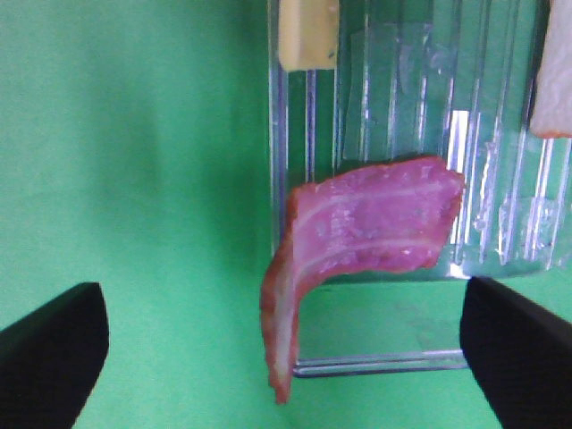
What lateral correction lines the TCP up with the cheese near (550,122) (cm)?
Right: 9.8 centimeters.
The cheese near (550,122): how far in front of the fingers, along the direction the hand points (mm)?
59 millimeters.
